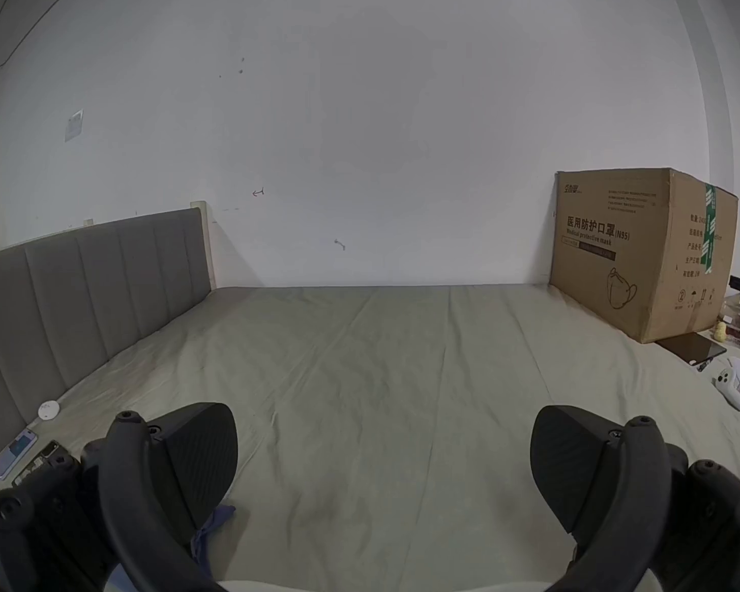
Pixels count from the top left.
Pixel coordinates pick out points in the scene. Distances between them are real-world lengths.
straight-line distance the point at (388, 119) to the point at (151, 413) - 1147 mm.
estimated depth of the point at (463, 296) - 996 mm.
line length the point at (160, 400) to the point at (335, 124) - 1042 mm.
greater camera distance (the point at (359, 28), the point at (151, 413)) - The point at (359, 28).
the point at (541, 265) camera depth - 1120 mm.
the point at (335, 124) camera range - 969 mm.
